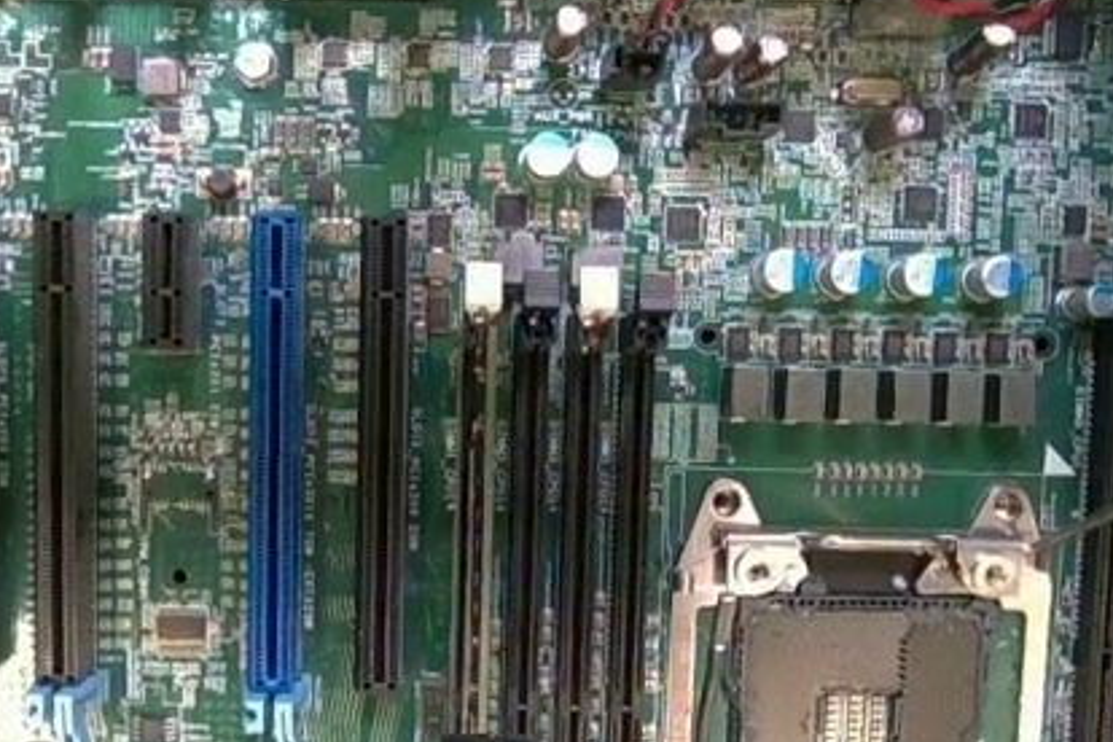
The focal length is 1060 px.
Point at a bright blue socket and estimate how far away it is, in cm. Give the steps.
Pixel: (278, 458)
Edge pixels: (274, 700), (278, 211)
Span in pixels = √((278 - 274)² + (700 - 211)²) = 489 px
Real span ≈ 9.1 cm
Distance from the camera = focal length × real span / span in pixels = 1060 × 9.1 / 489 = 19.7 cm
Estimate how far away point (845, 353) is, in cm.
20.4
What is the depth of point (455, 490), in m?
0.206
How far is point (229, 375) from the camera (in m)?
0.205
